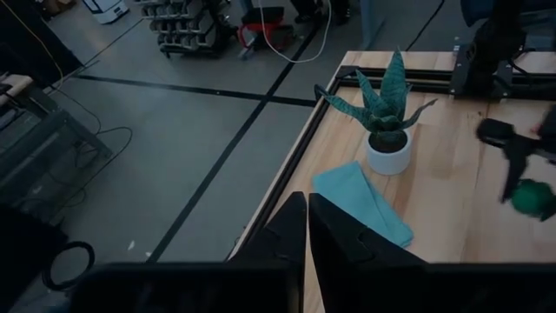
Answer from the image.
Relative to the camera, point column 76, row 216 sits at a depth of 6.9 feet.
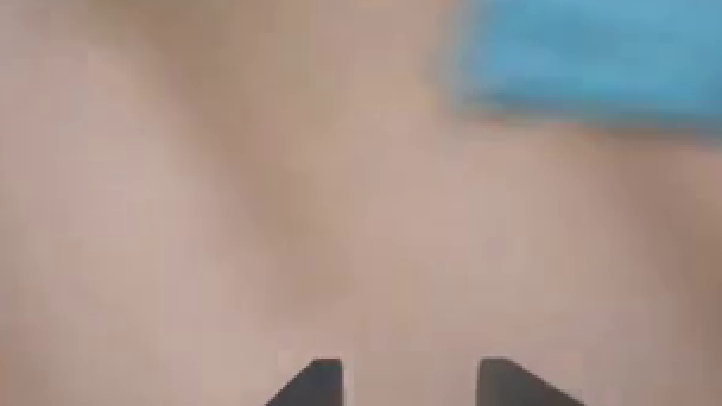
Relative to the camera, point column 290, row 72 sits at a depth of 1.1 feet.
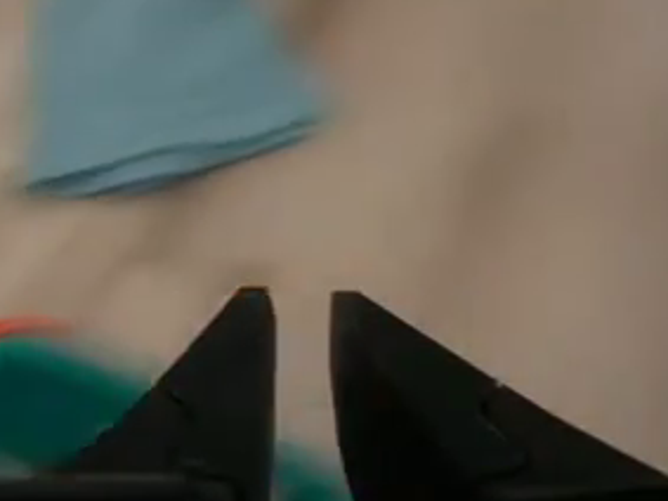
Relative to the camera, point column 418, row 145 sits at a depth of 1.3 feet.
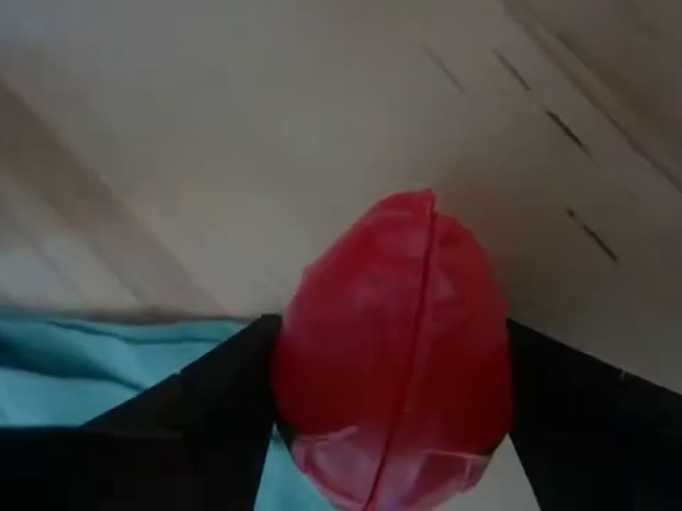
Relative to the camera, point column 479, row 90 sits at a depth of 0.3 feet.
